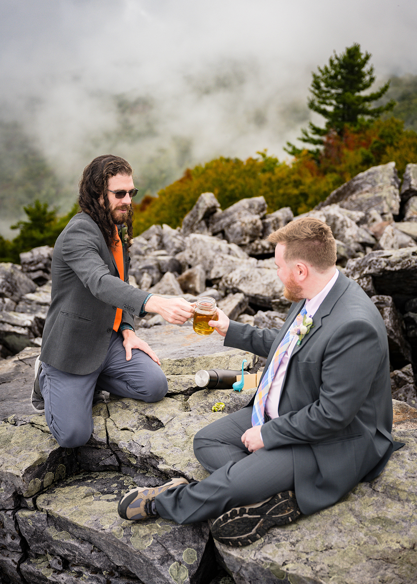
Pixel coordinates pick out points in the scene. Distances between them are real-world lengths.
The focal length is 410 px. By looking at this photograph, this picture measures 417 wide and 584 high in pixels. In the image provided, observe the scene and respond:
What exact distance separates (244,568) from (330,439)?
0.92 meters

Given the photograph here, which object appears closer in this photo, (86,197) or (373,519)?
(373,519)

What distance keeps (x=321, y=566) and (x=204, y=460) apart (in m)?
1.02

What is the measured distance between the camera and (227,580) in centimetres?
279

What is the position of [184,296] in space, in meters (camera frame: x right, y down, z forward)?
(-0.52, 0.10, 8.80)

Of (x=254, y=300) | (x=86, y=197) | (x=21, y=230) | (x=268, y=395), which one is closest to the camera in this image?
(x=268, y=395)

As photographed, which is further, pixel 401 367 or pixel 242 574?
pixel 401 367

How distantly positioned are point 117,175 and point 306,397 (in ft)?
8.28

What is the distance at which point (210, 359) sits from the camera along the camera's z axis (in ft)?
16.6

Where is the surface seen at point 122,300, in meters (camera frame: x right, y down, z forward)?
(-0.68, 0.07, 3.24)

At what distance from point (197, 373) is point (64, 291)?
5.20 ft

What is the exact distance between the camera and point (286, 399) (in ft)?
8.73

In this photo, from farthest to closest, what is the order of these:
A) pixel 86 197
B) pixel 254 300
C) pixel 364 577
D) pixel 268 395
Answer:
1. pixel 254 300
2. pixel 86 197
3. pixel 268 395
4. pixel 364 577

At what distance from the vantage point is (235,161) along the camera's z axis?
3319 centimetres

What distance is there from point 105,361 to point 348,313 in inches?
100

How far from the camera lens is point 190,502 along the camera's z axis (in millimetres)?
2635

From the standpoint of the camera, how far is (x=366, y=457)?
259 cm

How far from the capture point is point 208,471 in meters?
3.01

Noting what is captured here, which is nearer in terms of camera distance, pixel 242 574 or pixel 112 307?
pixel 242 574

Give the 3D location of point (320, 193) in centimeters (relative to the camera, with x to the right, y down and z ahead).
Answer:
(628, -553, 2292)

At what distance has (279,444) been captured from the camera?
250 centimetres

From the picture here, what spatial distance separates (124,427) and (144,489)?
966 millimetres

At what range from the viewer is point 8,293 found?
37.9 feet
